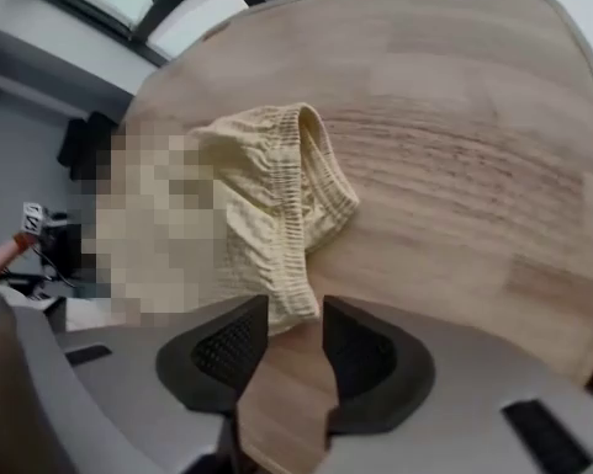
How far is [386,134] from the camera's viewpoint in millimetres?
120

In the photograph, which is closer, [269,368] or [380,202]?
[380,202]

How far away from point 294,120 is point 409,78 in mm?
111

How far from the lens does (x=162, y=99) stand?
0.343m

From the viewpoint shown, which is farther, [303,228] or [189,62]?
[189,62]

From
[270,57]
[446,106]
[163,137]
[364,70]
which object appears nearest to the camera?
[446,106]

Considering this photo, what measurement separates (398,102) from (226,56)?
330 mm

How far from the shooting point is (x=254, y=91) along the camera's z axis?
0.184 m

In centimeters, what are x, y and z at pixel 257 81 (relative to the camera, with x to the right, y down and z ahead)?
(-5.1, -19.8, 18.3)

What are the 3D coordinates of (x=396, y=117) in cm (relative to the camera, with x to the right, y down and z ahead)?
(8.0, -9.1, 11.5)

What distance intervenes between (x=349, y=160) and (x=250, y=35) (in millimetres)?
324

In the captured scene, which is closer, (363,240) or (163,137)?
(363,240)

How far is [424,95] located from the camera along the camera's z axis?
0.103 meters

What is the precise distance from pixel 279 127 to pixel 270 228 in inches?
2.97

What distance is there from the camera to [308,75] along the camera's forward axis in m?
0.150

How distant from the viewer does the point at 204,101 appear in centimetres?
23.6

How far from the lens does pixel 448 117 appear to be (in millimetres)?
97

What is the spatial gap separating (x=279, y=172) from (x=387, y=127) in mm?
93

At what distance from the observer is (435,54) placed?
92 millimetres

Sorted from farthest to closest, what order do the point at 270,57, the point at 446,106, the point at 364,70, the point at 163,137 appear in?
the point at 163,137, the point at 270,57, the point at 364,70, the point at 446,106

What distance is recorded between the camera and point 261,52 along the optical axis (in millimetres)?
185

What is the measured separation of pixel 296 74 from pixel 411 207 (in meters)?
0.185

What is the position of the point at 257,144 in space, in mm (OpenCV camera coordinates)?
(-30, -68, 124)
